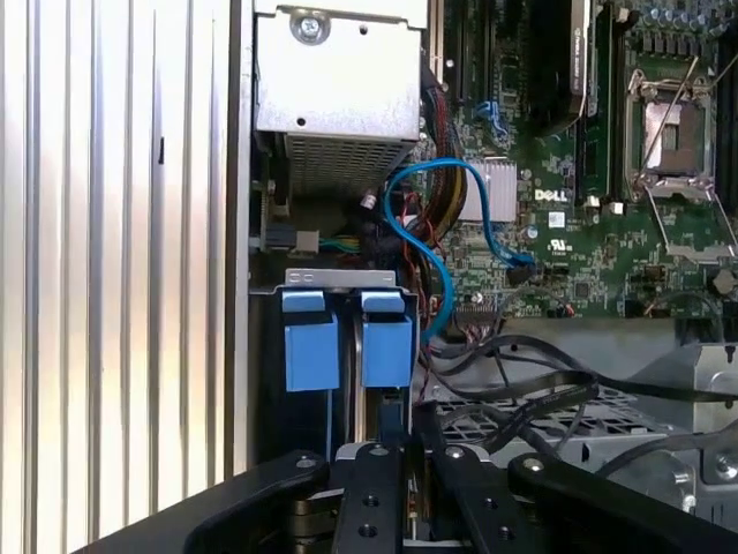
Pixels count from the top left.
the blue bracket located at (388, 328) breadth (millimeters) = 20
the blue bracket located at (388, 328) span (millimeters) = 39
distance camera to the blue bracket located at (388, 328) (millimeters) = 183
